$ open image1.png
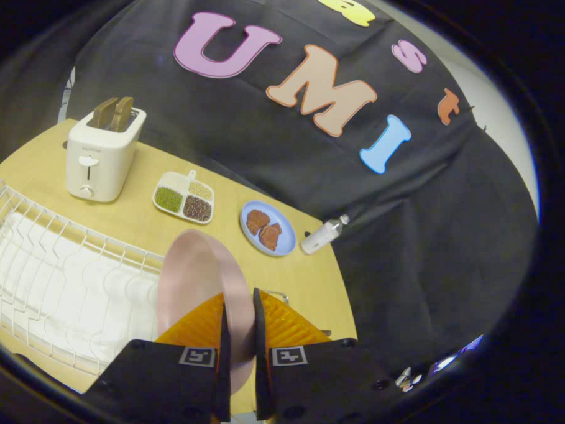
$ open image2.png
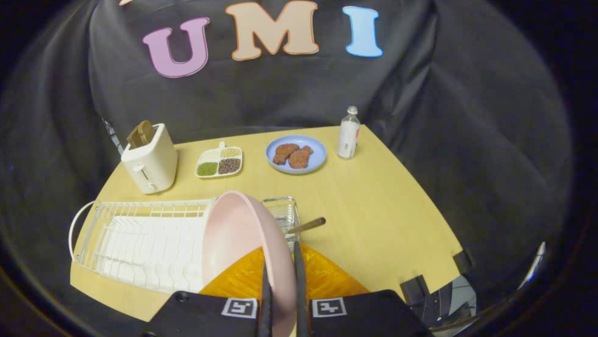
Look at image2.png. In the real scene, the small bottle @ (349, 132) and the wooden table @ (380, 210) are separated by 11.2 inches, point to point.
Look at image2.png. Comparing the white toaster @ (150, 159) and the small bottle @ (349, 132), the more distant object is the small bottle.
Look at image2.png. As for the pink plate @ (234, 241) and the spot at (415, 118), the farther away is the spot at (415, 118).
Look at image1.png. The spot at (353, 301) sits 39.6 inches from the camera.
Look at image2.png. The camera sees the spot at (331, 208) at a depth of 19.5 inches.
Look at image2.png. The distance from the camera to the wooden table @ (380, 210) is 19.0 inches.
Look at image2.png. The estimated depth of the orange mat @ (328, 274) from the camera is 3.8 inches.
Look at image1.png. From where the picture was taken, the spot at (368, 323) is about 33.8 inches away.
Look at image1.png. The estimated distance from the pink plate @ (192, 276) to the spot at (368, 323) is 41.5 inches.
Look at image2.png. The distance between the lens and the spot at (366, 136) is 32.6 inches.
